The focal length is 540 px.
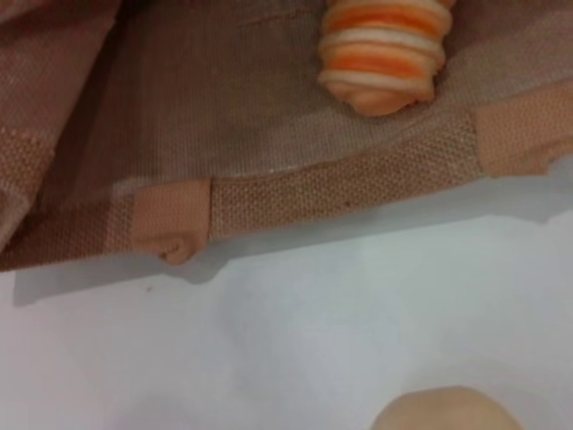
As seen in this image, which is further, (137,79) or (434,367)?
(137,79)

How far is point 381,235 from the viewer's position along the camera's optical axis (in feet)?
0.83

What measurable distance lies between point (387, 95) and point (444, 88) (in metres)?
0.03

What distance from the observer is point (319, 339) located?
240 millimetres

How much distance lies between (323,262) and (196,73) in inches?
4.96

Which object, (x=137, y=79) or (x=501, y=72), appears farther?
(x=137, y=79)

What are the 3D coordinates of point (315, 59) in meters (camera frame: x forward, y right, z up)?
(0.282, 0.012, 0.081)

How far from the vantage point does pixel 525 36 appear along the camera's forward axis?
235 millimetres

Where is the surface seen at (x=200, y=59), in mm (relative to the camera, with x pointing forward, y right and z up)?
(297, -50, 85)

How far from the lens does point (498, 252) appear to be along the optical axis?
0.24 meters

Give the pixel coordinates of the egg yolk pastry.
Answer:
(444,410)

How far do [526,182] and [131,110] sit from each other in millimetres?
200

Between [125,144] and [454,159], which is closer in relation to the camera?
[454,159]

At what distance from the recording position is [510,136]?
0.692 ft

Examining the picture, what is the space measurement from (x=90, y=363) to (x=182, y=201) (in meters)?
0.09

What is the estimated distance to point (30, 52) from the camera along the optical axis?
25.7 cm

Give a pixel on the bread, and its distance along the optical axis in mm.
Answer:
(384, 48), 232 mm

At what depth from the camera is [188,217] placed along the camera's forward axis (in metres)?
0.25

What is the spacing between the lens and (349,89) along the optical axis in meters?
0.24
